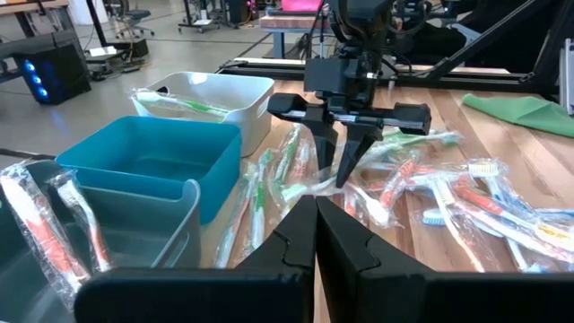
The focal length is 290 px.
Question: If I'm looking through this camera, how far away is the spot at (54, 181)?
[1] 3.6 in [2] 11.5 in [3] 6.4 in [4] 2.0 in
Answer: [2] 11.5 in

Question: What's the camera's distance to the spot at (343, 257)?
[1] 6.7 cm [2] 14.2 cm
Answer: [1] 6.7 cm

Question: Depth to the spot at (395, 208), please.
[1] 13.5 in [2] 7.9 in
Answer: [1] 13.5 in

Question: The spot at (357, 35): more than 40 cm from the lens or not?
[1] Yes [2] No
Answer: [2] No

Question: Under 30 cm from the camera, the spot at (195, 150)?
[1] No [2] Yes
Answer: [1] No

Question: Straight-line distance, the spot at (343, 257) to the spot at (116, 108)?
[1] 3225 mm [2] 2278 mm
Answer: [1] 3225 mm

